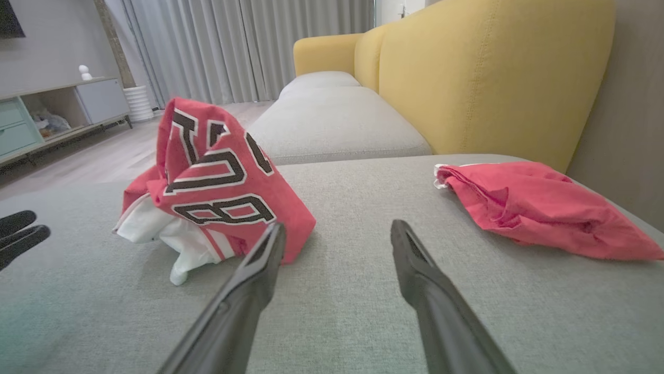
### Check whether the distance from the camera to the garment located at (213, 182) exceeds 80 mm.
Yes.

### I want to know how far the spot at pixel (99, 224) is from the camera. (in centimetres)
32.3 cm.

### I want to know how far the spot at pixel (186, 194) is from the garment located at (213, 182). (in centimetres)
2.0 cm.

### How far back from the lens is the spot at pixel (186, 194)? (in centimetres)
17.8 cm.

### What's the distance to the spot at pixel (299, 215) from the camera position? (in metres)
0.236 m.

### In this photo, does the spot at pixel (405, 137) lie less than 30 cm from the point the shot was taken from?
No.

